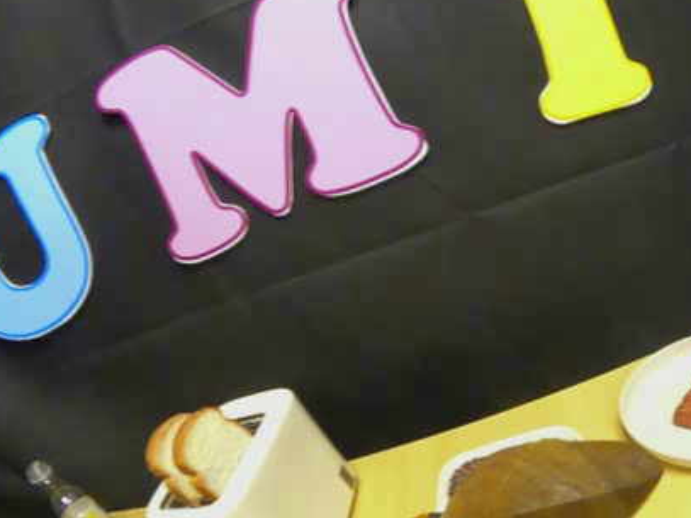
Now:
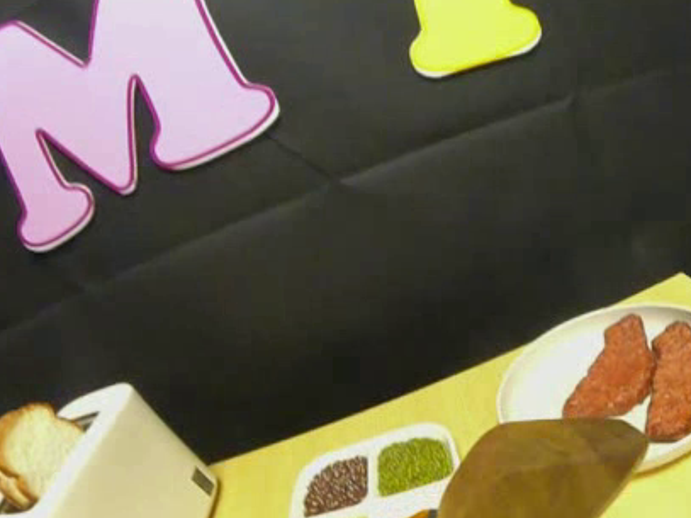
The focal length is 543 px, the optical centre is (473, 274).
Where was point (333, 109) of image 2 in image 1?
[469, 147]
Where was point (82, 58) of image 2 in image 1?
[239, 88]
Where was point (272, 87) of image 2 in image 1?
[421, 127]
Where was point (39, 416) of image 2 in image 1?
[210, 418]
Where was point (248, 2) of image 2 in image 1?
[396, 45]
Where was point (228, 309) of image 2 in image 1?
[370, 323]
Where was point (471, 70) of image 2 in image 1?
[591, 117]
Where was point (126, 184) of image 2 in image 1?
[281, 207]
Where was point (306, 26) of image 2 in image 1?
[450, 72]
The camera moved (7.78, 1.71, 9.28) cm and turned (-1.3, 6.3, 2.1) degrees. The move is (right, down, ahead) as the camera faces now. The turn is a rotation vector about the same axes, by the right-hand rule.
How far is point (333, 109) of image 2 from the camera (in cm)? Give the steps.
In image 1: (469, 147)
Lens distortion: too large to triangulate
Depth by eye ~ 56.8 cm
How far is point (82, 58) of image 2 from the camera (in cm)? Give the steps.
In image 1: (239, 88)
Lens distortion: too large to triangulate
Depth by eye ~ 44.3 cm
